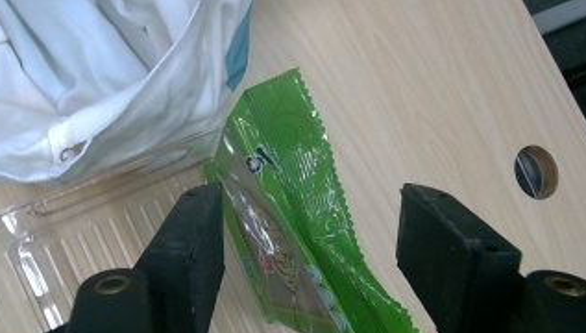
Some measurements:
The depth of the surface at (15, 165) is 17 cm.
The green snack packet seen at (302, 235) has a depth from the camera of 15 cm.
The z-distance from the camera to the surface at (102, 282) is 7 cm.
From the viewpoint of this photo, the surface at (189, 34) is 18 cm away.
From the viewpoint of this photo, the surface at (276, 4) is 32 cm away.
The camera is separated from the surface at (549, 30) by 130 cm.
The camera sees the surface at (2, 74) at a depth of 24 cm.
